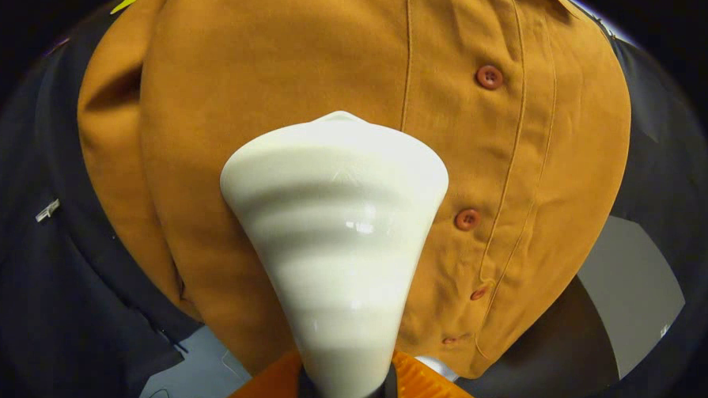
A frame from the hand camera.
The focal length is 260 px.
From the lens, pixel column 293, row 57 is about 0.09 meters away.
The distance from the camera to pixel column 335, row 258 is 0.09 meters.
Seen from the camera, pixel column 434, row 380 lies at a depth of 0.08 meters.
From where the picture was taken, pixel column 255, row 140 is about 0.10 meters away.
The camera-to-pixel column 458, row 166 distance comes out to 0.12 meters.
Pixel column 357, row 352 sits 0.08 meters from the camera.
